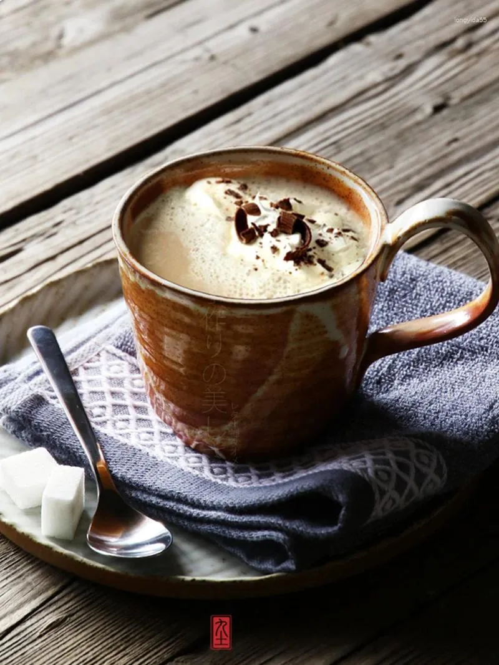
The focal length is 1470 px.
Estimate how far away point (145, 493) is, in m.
0.52
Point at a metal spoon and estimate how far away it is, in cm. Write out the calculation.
Location: (111, 505)
Edges: (35, 326), (137, 555)
Size in pixels = sqrt((137 - 35)^2 + (555 - 326)^2) = 251 px
True size ≈ 8.7 cm
Distance = focal length * true size / size in pixels = 1470 * 8.7 / 251 = 51.0 cm
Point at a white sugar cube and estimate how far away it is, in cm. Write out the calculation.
Location: (62, 502)
Edges: (56, 537), (70, 466)
Size in pixels = sqrt((70 - 56)^2 + (537 - 466)^2) = 72 px
True size ≈ 2.5 cm
Distance = focal length * true size / size in pixels = 1470 * 2.5 / 72 = 51.0 cm
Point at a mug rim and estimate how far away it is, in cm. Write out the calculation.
Location: (245, 300)
Edges: (113, 230), (387, 220)
Size in pixels = sqrt((387 - 113)^2 + (230 - 220)^2) = 274 px
True size ≈ 9.7 cm
Distance = focal length * true size / size in pixels = 1470 * 9.7 / 274 = 52.0 cm
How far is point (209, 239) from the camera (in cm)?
53.5
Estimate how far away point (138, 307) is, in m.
0.51
